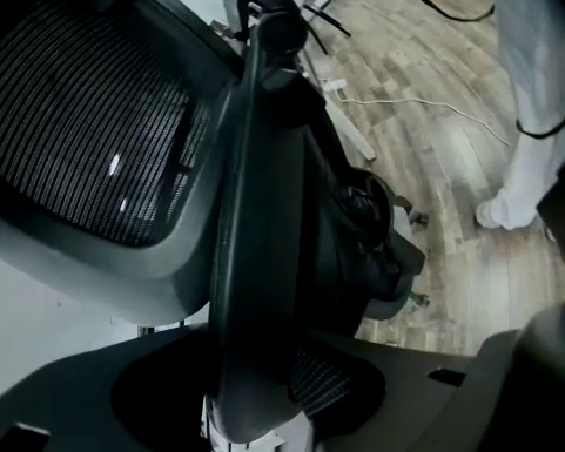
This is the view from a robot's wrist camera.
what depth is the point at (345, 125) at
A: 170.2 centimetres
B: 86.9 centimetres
B
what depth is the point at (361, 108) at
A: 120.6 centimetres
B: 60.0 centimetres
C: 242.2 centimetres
A
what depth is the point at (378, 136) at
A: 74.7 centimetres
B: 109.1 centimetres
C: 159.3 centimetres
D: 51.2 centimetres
B
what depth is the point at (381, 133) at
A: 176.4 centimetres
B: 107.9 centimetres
B
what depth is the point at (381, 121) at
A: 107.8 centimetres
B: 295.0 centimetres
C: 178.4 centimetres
A
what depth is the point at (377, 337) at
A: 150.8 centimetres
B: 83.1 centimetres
B
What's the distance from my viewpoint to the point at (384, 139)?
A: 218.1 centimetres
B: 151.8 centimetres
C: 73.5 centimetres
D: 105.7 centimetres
D
